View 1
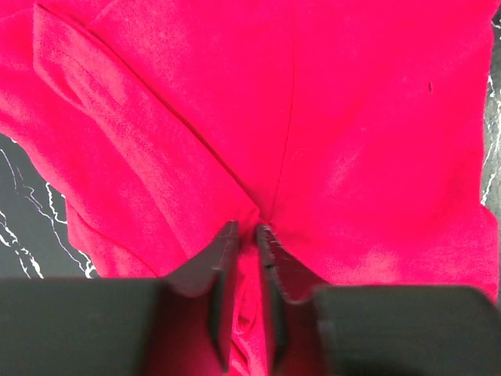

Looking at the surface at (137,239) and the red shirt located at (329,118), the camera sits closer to the red shirt located at (329,118).
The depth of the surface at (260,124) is 146 millimetres.
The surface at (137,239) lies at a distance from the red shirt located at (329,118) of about 122 millimetres.
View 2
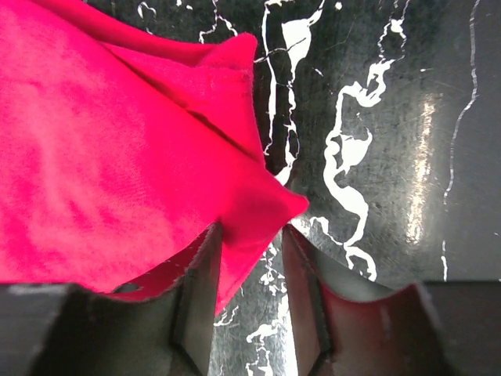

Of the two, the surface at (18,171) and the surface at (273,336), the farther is the surface at (273,336).
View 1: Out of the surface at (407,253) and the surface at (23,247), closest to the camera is the surface at (407,253).
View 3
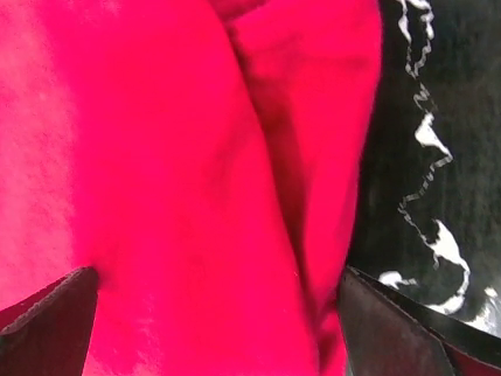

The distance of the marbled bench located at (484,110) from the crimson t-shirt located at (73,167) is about 118 millimetres.
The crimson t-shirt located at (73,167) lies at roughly 139 millimetres from the camera.
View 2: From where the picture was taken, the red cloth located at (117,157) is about 149 millimetres away.
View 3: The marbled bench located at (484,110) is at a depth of 126 millimetres.
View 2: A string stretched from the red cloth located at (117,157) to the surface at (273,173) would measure 80 millimetres.
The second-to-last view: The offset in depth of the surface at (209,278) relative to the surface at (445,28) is -31 millimetres.
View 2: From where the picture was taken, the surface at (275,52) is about 148 millimetres away.
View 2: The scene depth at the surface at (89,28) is 145 millimetres.
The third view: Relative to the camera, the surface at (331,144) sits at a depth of 126 millimetres.
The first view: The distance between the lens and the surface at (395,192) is 141 millimetres.
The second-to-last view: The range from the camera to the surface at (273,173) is 168 millimetres.
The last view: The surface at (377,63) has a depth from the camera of 121 millimetres.
